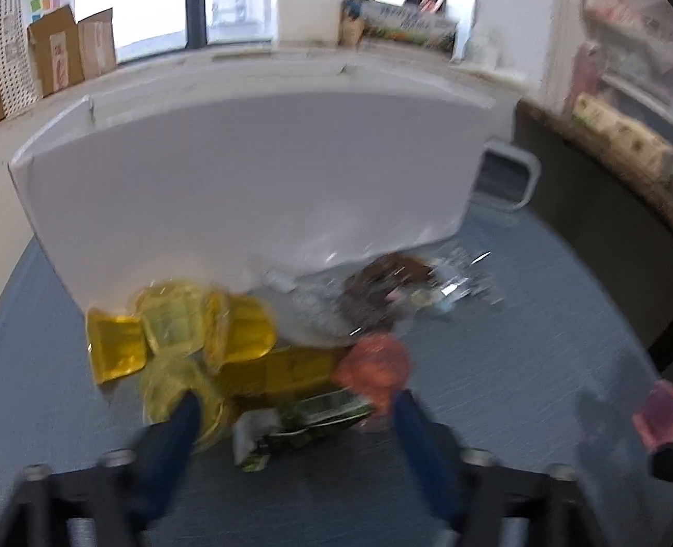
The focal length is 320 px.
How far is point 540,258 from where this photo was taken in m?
0.264

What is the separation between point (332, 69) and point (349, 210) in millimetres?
229

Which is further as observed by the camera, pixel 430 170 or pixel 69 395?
pixel 430 170

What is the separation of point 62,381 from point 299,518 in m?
0.153

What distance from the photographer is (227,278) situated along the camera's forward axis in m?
0.176

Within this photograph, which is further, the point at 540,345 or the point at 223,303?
the point at 540,345

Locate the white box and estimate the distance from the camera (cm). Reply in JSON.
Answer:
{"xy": [243, 178], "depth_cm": 14.2}

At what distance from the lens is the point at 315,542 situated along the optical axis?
0.313 feet

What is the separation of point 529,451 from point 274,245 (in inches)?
7.32

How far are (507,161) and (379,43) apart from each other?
1.983 feet

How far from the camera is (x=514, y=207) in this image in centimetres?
32.0

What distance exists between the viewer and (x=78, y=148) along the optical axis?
3.55 inches

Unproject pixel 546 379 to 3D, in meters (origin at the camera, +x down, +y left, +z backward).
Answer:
(0.063, -0.138, -0.166)

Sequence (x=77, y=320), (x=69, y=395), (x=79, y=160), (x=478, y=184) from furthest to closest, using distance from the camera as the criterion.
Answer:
(x=478, y=184) > (x=77, y=320) > (x=69, y=395) > (x=79, y=160)

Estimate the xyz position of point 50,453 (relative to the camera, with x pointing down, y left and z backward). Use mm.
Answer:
(90, 147, -94)

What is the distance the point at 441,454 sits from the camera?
0.239ft

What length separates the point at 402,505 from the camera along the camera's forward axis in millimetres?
110

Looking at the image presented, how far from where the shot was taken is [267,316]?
0.153 metres
